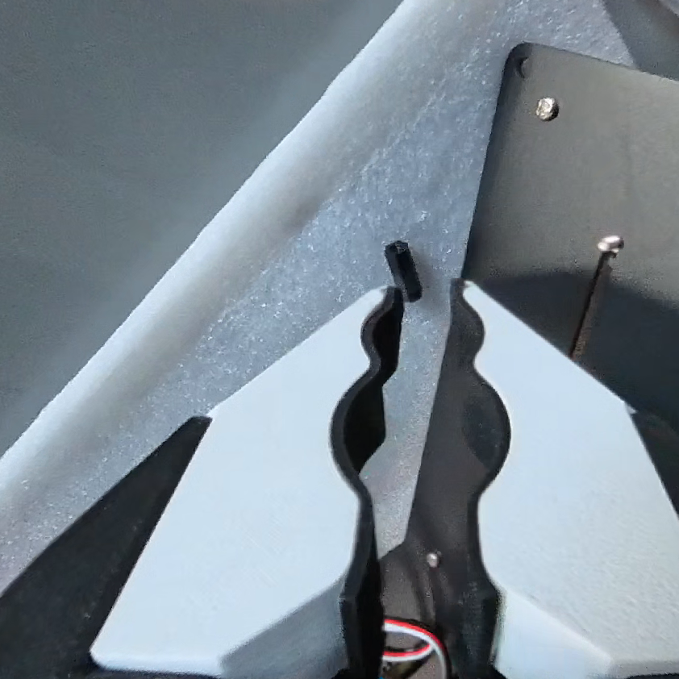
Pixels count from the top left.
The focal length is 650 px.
Of the surface at 585,95 and the surface at 328,548, which one is farther from the camera? Answer in a sentence.

It's the surface at 585,95.

What's the spatial distance between the surface at 585,95 and the surface at 566,426? Answer in a sentence.

That's roughly 7.8 cm.

Between the surface at 296,93 and the surface at 566,426, which is further from where the shot was taken? Answer in a sentence.

That would be the surface at 296,93.

From where this photo was taken, how far away is the surface at 344,227? Tell me briefly.

15.3 cm, roughly.

In the actual world, the surface at 344,227 is how far from the surface at 296,93? Answer in a sentence.

That's roughly 3.1 cm.

Let me know whether the surface at 533,442 is farther from the camera than 13 cm. Write 1 for yes and 0 for no.

0

Measure the surface at 328,548 to the surface at 533,442, straight line. Tell me briefly.

3.2 cm or so.

